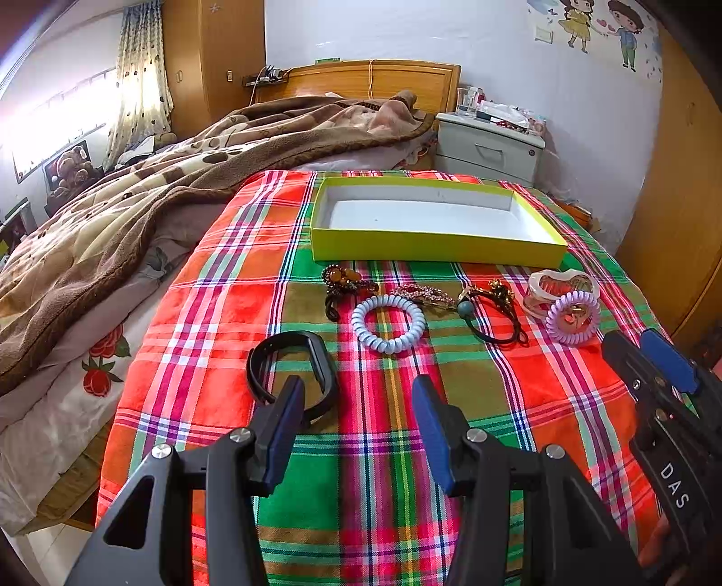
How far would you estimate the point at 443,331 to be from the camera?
0.646 ft

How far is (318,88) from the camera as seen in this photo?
129.2 centimetres

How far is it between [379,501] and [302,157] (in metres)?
0.635

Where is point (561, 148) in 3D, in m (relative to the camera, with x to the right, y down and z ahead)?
(0.976, -0.776, 0.885)

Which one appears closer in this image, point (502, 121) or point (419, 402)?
point (419, 402)

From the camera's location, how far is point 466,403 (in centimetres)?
15.7

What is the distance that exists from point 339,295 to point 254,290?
0.074m

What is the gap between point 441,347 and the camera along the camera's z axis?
18.8cm

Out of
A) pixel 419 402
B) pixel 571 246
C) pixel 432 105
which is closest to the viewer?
pixel 419 402

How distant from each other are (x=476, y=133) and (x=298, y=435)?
1023mm

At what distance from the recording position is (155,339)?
18.6 centimetres

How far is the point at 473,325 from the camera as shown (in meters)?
0.201

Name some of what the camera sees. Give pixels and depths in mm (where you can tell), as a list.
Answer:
- black band (293, 372)
- black tie (497, 322)
- blue coil (388, 322): 205 mm
- cloth (388, 451): 137 mm
- bead clip (345, 282): 205 mm
- box (433, 253): 251 mm

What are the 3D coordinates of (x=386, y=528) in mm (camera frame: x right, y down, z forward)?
(14, 109, 106)

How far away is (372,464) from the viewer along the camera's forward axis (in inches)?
5.20

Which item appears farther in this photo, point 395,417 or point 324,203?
point 324,203

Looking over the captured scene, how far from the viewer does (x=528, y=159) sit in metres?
0.713

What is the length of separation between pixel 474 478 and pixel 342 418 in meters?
0.101
